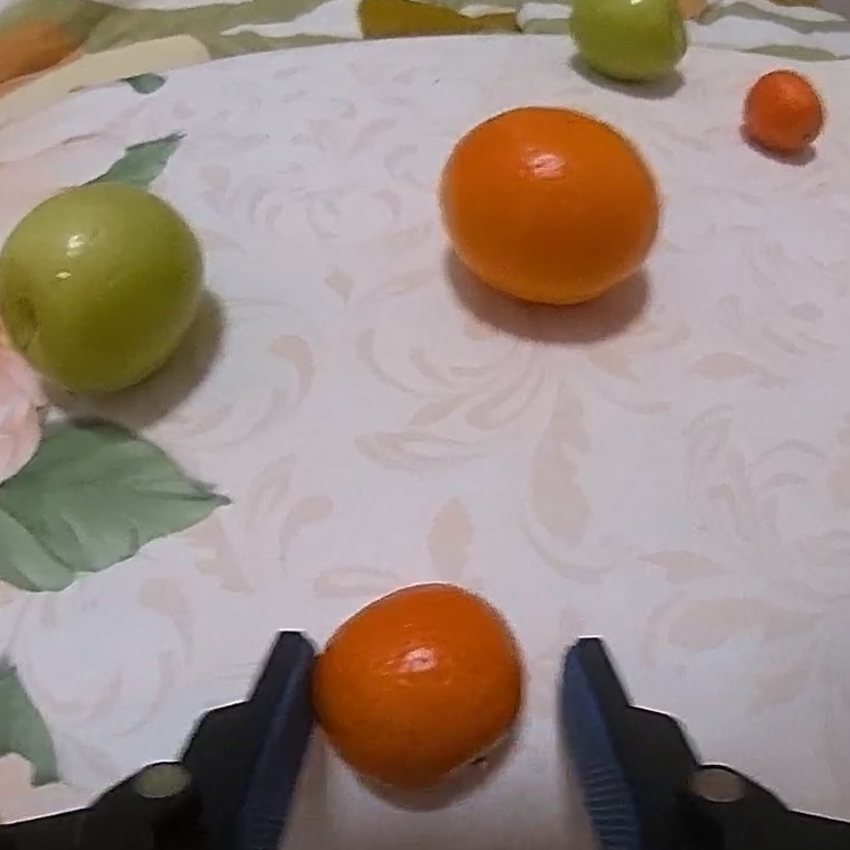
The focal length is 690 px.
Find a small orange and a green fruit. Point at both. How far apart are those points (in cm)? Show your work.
Small orange: pixel (419, 679), depth ≈ 10.3 cm
Green fruit: pixel (101, 274), depth ≈ 13.8 cm
Gap across the image ≈ 10.6 cm
Depth gap = 13.8 - 10.3 = 3.5 cm
Straight-line distance = sqrt(gap across the image^2 + depth gap^2) = sqrt(10.6^2 + 3.5^2) = 11.2 cm
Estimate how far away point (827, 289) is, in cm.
19.8
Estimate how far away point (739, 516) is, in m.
0.155
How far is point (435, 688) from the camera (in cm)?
10.2
